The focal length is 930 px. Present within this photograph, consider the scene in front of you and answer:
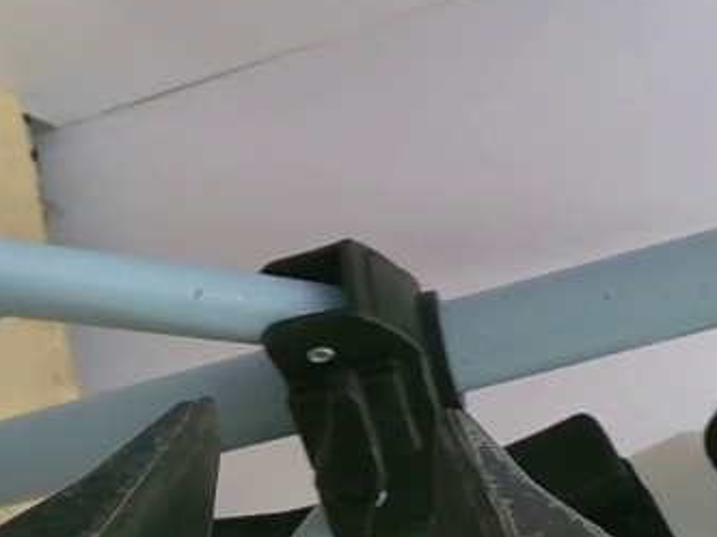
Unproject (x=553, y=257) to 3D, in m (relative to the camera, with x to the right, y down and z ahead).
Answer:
(0.135, -0.008, 0.644)

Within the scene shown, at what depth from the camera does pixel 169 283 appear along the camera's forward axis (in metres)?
0.164

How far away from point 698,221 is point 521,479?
1.850 ft

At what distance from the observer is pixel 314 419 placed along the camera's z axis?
0.172 metres

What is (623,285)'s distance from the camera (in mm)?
179

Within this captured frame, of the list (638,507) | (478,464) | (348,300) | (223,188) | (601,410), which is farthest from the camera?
(223,188)

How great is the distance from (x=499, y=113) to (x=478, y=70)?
0.036 m

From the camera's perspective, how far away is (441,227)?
26.07 inches

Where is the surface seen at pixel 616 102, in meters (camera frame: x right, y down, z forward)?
(0.181, -0.116, 0.650)

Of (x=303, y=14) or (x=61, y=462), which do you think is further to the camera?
(x=303, y=14)

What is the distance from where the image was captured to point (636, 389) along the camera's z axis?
2.040 feet

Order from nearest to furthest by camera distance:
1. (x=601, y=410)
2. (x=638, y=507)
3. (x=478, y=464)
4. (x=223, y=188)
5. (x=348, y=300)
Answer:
1. (x=478, y=464)
2. (x=348, y=300)
3. (x=638, y=507)
4. (x=601, y=410)
5. (x=223, y=188)

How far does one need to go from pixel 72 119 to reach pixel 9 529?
2.188 feet

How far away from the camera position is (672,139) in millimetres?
639

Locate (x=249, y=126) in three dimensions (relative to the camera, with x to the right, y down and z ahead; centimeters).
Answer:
(-8.2, -10.7, 70.0)

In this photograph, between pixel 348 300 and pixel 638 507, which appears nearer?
pixel 348 300

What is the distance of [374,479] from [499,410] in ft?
1.573

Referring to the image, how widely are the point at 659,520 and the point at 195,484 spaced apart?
13.3 cm

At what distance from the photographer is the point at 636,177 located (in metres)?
0.641

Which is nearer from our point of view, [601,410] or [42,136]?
[601,410]

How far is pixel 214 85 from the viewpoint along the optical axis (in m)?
0.710

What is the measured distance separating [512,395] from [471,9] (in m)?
0.280

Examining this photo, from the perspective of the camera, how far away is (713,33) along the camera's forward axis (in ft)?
2.103
